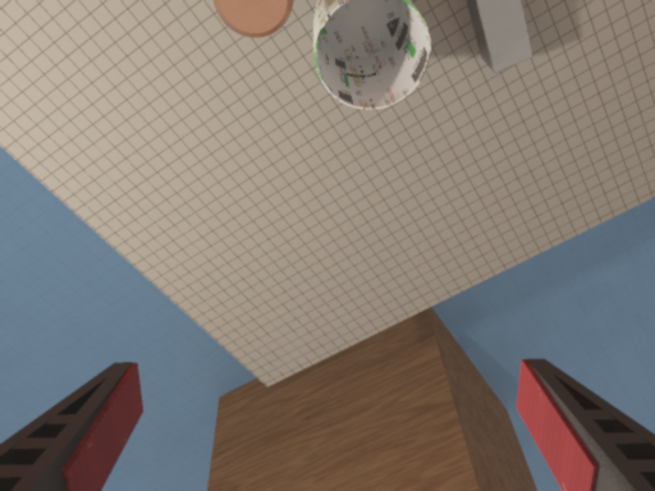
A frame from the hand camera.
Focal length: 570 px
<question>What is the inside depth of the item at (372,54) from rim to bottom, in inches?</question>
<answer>about 4 in</answer>
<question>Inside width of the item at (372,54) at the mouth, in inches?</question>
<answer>about 3 in</answer>
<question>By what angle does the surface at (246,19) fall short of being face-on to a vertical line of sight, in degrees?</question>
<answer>about 0 deg</answer>
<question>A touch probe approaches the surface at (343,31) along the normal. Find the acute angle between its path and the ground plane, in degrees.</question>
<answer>about 90 deg</answer>
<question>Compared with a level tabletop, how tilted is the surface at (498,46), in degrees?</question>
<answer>about 0 deg</answer>
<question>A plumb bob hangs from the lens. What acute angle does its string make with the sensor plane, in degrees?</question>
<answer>about 54 deg</answer>
